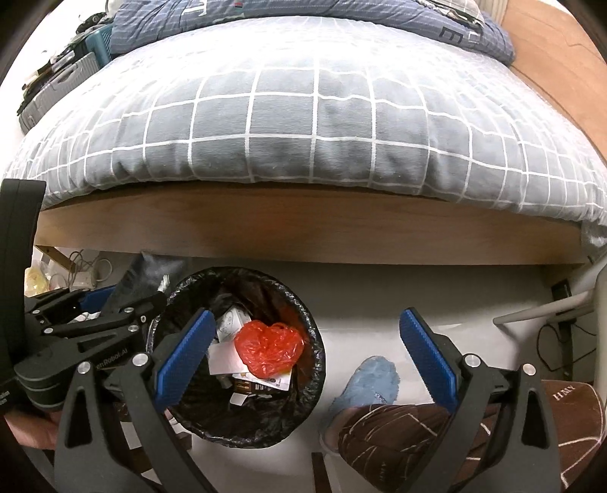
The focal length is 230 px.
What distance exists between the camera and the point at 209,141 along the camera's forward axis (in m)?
0.157

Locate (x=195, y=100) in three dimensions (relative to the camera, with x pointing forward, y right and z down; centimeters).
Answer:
(15.0, -9.4, -12.2)

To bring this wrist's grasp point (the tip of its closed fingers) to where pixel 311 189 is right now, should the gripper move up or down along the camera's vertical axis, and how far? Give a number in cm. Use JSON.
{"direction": "up", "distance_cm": 9.2}

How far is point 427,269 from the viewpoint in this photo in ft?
2.066

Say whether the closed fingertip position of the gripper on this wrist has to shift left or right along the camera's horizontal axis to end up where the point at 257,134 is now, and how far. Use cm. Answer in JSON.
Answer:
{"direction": "left", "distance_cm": 3.9}

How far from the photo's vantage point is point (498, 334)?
0.529 m

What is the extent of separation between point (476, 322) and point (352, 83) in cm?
71.7

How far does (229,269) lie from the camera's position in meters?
0.353

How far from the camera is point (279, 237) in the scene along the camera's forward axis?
1.003 ft

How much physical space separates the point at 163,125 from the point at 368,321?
57.4cm

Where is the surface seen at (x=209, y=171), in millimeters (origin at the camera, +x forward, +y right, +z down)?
(174, -82, -62)

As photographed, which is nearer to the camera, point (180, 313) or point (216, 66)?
point (216, 66)

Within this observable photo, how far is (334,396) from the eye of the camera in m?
0.472

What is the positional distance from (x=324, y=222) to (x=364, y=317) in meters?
0.382

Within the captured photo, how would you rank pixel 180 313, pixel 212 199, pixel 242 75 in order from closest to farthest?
pixel 242 75 → pixel 212 199 → pixel 180 313

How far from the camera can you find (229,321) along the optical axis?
1.413 ft

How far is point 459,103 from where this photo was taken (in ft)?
0.544

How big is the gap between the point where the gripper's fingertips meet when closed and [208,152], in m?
0.140

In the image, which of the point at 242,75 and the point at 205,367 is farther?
the point at 205,367

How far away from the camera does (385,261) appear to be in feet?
1.178

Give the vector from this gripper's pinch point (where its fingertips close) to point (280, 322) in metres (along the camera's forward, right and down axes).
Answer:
(0.275, -0.052, 0.099)

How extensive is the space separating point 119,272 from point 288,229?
0.714m

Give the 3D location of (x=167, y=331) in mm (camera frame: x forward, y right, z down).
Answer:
(325, -240, 143)

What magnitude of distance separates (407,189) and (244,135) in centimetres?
14.2

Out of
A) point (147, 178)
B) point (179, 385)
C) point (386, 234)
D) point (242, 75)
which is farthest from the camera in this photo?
point (386, 234)

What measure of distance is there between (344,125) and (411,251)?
23.3 cm

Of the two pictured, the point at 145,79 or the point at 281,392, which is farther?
the point at 281,392
